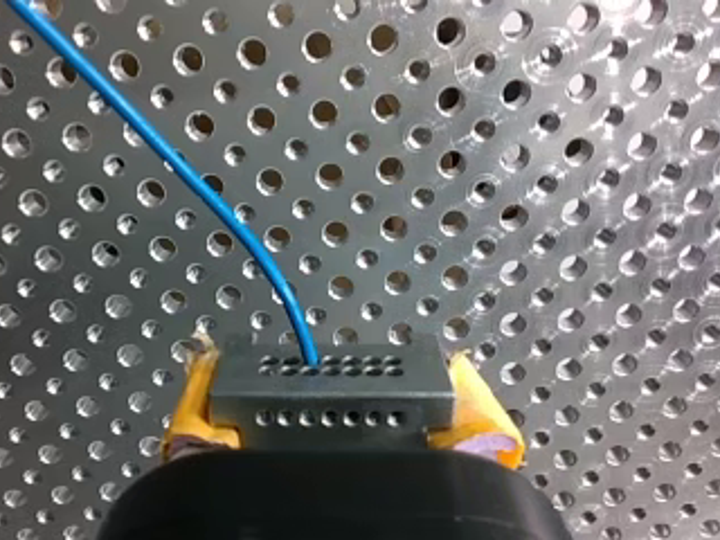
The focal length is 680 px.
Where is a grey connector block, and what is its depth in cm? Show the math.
Location: (365, 401)
Edge pixels: (212, 392), (451, 392)
Size in pixels = 451 - 212 = 239 px
Real size ≈ 4.0 cm
Depth = focal length · real size / size in pixels = 680 · 4.0 / 239 = 11.4 cm
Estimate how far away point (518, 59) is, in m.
0.208
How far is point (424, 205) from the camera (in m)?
0.227
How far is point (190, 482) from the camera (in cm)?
7.9
